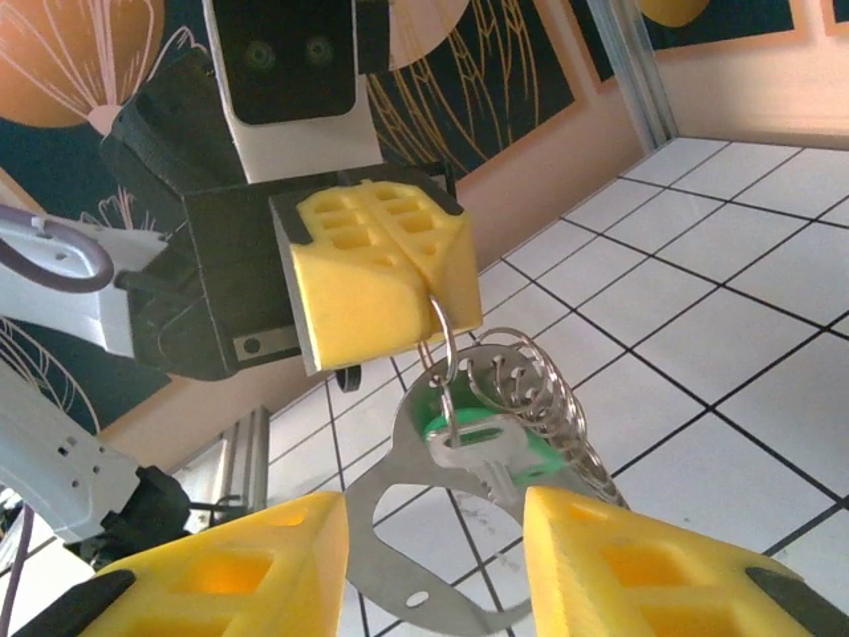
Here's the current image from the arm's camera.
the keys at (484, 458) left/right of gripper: Right.
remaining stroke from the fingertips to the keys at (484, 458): 0.034 m.
